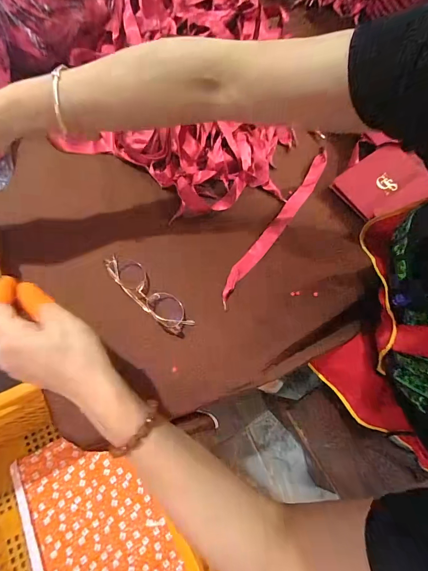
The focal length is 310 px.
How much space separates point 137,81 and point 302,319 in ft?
1.04

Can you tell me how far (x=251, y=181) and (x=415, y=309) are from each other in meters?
0.28

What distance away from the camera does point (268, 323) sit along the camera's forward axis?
40.3 centimetres

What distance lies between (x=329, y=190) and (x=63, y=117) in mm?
369

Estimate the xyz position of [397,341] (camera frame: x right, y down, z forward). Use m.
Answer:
(0.168, 0.051, 0.284)

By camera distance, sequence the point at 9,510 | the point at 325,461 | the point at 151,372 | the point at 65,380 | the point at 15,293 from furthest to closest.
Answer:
the point at 9,510
the point at 325,461
the point at 151,372
the point at 15,293
the point at 65,380

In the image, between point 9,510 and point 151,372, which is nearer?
point 151,372

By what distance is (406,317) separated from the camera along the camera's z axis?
0.956 feet

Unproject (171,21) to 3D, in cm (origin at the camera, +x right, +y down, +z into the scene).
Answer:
(-5.8, -36.0, 41.0)

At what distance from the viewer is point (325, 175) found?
1.535ft

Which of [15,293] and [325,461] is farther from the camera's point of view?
[325,461]

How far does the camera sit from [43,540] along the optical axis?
73.3cm

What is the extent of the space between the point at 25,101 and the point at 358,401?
1.878 ft

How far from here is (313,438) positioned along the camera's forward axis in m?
0.59

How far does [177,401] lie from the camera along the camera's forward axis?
357 millimetres

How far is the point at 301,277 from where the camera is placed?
1.383ft

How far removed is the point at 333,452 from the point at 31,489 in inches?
28.02

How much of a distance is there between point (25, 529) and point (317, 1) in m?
1.35

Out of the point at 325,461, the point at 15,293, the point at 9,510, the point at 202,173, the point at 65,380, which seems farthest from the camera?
the point at 9,510

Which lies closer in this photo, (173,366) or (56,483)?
(173,366)

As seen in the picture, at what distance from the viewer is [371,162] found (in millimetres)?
467

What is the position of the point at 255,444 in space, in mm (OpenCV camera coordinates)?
(108, 416, 812)

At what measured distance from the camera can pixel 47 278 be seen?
0.38 meters
